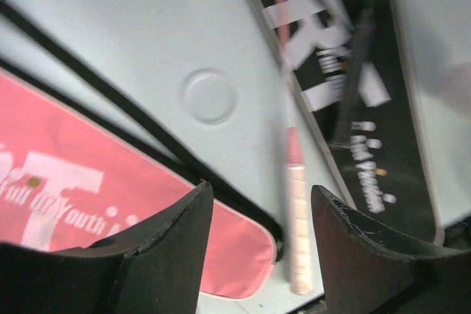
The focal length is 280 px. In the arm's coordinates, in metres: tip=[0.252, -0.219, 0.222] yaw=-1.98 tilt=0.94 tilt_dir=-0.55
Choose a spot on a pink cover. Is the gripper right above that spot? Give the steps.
Pink cover: pixel (73, 186)
Spot straight below the gripper: (229, 178)
Offset right in the image ≈ -0.172 m
Offset up in the image ≈ -0.007 m
Image right, in the arm's axes = (cos(yaw), sin(yaw)) = (cos(-1.98), sin(-1.98)) = (-0.398, -0.917)
Image up, in the arm's axes = (-sin(yaw), cos(yaw)) = (0.917, -0.398)
Move = offset right × image right + offset up × image up = -0.172 × (-0.398, -0.917) + (-0.007) × (0.917, -0.398) = (0.062, 0.161) m
New position = tip + move = (0.252, -0.219) + (0.062, 0.161) = (0.314, -0.058) m
Distance to move = √(0.062² + 0.161²) = 0.173 m
Lined up (within 0.02 m)? 0.173 ≥ 0.02, so no
